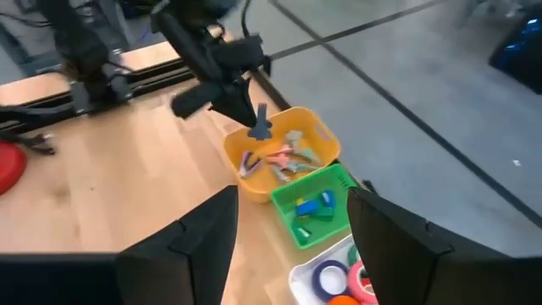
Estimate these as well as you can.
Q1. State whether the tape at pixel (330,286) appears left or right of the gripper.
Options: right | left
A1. right

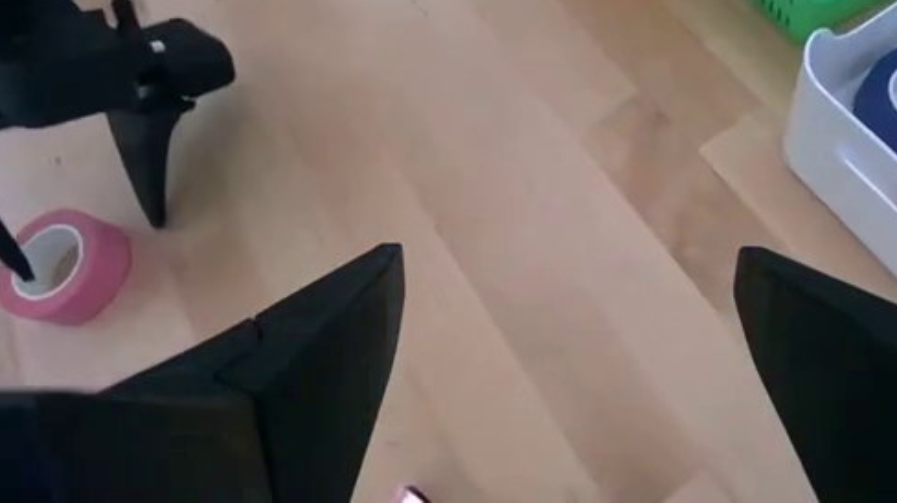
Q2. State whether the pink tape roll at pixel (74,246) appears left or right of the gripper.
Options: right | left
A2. left

